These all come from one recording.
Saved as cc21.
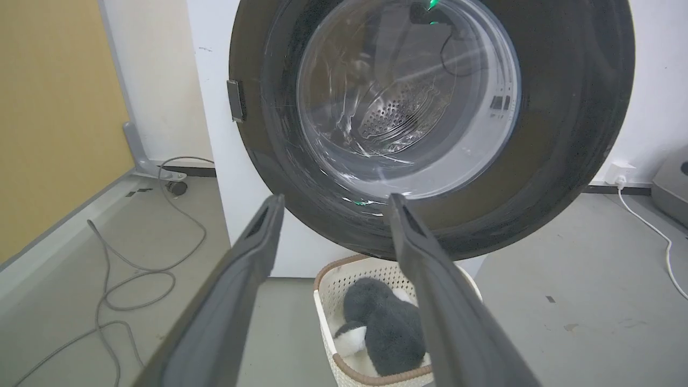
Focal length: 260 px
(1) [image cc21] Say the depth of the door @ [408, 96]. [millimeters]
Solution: about 481 mm
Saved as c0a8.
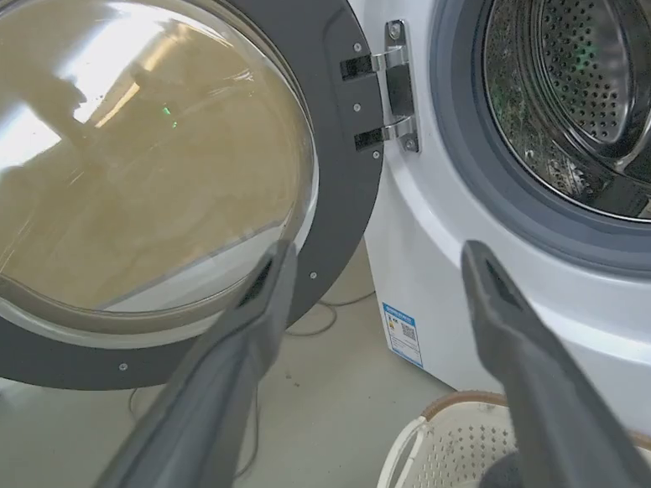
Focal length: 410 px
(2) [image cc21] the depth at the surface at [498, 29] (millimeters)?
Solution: about 370 mm
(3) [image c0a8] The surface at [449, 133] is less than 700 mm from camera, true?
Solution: yes
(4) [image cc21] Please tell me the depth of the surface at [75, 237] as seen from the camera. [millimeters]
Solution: about 760 mm
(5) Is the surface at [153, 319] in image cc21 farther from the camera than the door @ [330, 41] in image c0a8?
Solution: yes
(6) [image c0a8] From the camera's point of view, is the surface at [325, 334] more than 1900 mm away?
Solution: no
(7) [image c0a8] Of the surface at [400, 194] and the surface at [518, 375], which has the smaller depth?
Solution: the surface at [518, 375]
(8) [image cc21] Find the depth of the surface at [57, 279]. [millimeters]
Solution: about 647 mm
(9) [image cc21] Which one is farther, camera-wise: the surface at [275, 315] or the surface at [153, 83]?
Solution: the surface at [153, 83]
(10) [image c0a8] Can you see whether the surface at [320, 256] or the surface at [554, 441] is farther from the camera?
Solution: the surface at [320, 256]
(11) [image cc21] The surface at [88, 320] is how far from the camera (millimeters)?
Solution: about 566 mm
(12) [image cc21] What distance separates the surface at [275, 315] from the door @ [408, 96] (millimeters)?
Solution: about 558 mm
